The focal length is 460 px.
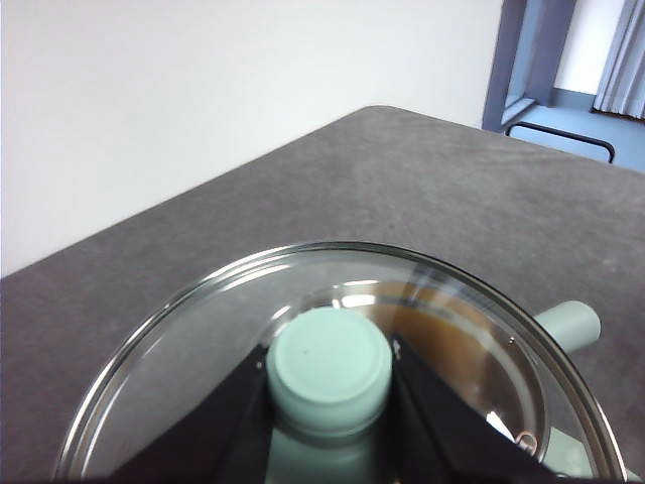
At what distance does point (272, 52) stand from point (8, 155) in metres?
0.395

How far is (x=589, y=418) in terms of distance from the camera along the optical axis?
0.473 ft

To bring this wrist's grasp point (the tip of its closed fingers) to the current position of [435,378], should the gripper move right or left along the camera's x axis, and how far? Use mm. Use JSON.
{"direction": "right", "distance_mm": 24}

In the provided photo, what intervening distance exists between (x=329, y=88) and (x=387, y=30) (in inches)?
7.45

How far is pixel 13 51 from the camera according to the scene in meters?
0.442

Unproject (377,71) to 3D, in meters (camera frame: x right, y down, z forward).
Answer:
(0.097, -0.351, 0.940)

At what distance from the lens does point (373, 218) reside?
617 millimetres

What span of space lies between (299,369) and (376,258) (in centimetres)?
9.9

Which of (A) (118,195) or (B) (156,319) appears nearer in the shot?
(B) (156,319)

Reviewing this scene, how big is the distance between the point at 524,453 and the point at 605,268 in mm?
528

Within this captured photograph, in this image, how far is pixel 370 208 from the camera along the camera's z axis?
63.8 centimetres

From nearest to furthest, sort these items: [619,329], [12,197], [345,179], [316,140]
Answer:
[619,329] → [12,197] → [345,179] → [316,140]

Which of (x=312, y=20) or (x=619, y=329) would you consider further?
(x=312, y=20)

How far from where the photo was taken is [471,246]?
0.564 meters

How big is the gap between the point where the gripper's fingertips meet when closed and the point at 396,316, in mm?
52

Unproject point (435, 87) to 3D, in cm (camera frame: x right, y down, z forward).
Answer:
(26.4, -38.8, 114.7)

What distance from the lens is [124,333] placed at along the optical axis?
0.454 m

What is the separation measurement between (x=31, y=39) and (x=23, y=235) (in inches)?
8.36

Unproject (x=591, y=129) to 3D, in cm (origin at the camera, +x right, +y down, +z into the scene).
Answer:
(153.5, -66.5, 270.9)

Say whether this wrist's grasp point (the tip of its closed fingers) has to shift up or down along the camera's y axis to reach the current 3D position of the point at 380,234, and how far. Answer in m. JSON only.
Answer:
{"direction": "up", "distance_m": 0.037}

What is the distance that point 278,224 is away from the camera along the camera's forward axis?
60.7cm

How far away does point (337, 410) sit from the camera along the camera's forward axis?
3.65 inches

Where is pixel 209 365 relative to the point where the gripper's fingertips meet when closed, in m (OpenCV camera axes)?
(-0.044, 0.018, 0.036)

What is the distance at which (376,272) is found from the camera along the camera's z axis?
0.616 ft

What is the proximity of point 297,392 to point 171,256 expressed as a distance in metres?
0.495

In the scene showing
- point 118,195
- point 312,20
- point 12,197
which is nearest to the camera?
point 12,197
